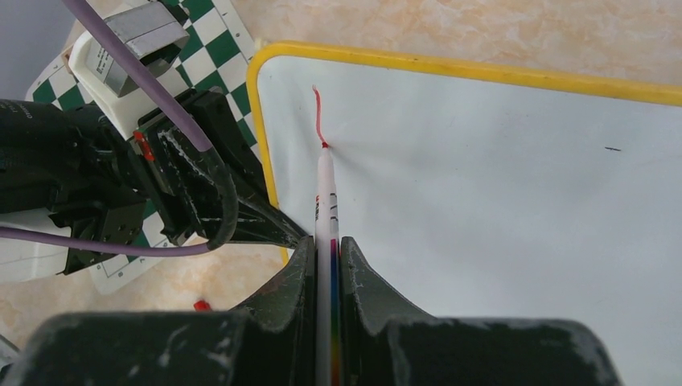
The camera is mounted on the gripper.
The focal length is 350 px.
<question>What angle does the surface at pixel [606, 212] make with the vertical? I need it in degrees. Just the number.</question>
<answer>51</answer>
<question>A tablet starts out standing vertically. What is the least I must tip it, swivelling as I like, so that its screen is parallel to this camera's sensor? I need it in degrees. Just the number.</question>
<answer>76</answer>
